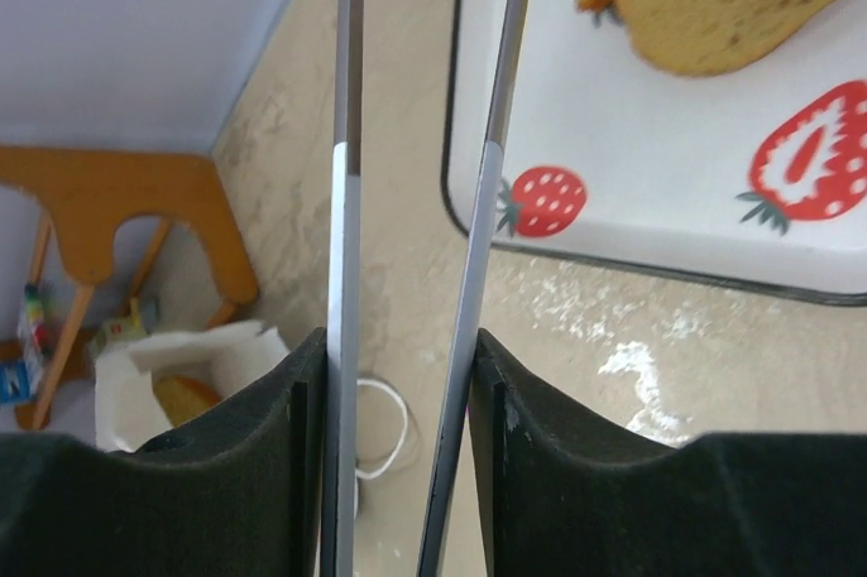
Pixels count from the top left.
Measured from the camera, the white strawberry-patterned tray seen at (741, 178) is 0.258 m away.
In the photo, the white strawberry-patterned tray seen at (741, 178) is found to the right of the gripper.
